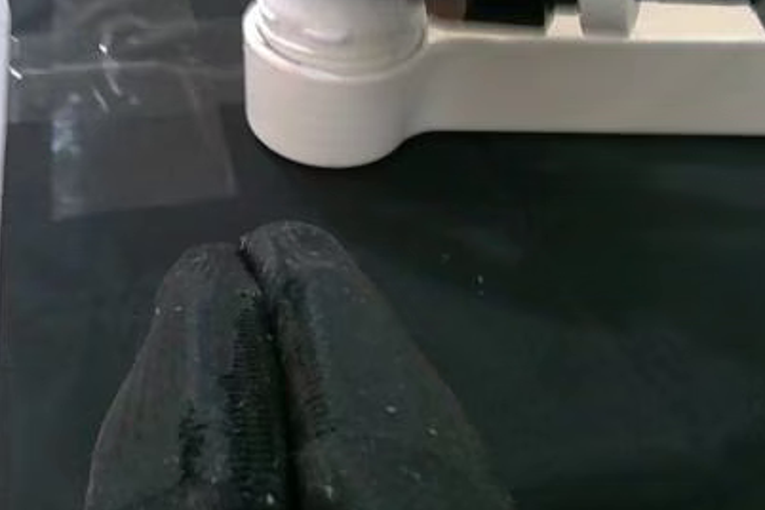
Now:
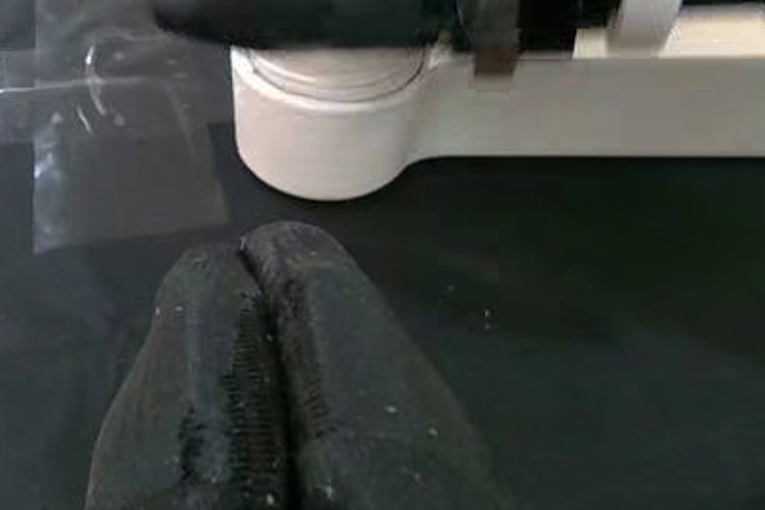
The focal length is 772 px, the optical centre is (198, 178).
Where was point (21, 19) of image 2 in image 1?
[40, 6]
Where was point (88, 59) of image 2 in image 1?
[103, 46]
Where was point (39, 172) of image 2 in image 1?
[57, 147]
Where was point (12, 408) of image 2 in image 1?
[33, 359]
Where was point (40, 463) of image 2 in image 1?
[60, 409]
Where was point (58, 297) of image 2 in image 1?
[75, 261]
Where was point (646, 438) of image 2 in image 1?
[626, 396]
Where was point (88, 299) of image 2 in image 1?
[104, 263]
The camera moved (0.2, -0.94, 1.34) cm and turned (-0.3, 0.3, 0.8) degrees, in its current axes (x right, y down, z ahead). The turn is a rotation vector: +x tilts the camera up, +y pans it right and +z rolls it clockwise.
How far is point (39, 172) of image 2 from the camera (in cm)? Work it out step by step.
Match in image 1: (57, 147)
Lens distortion: small
With the camera's turn undone = (57, 147) rotated by (0.3, -0.3, -0.8) degrees = (52, 145)
Parallax in y = 145 - 172 = -27 px
Pixels from centre = 145 - 178 = -33 px
Depth = (focal length × move down - pixels from centre × move ahead) / parallax = (772 × (-0.94) - (-33) × 1.34) / (-27) = (-725.68 - (-44.22)) / (-27) = -681.46 / (-27) = 25.2 cm
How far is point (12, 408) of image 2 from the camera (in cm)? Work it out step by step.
Match in image 1: (33, 359)
Lens distortion: small
With the camera's turn undone = (33, 359) rotated by (0.3, -0.3, -0.8) degrees = (31, 357)
Parallax in y = 357 - 408 = -51 px
Pixels from centre = 357 - 178 = 179 px
Depth = (focal length × move down - pixels from centre × move ahead) / parallax = (772 × (-0.94) - 179 × 1.34) / (-51) = (-725.68 - 239.86) / (-51) = -965.54 / (-51) = 18.9 cm
